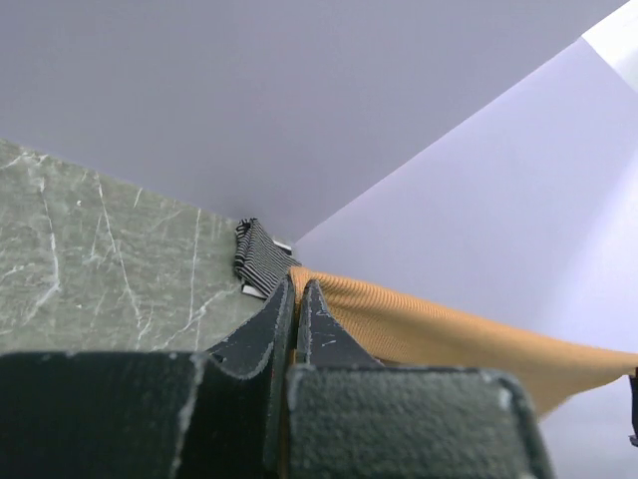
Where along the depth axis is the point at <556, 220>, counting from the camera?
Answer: Roughly 0.779 meters
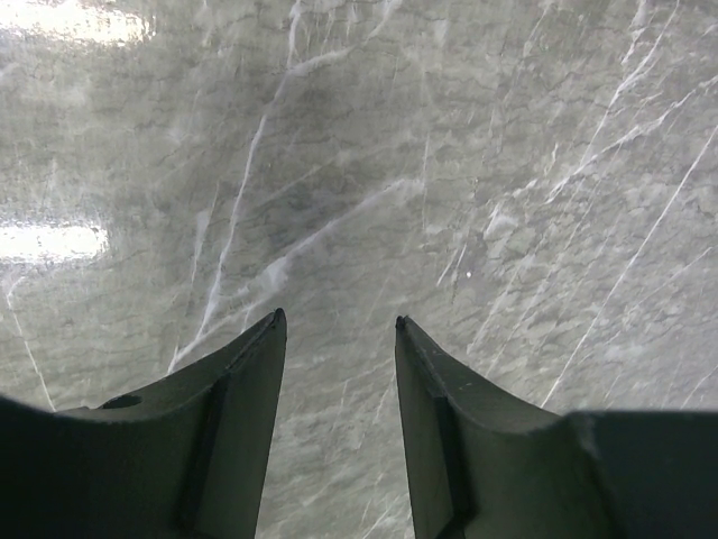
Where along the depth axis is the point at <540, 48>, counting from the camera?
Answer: Roughly 0.231 meters
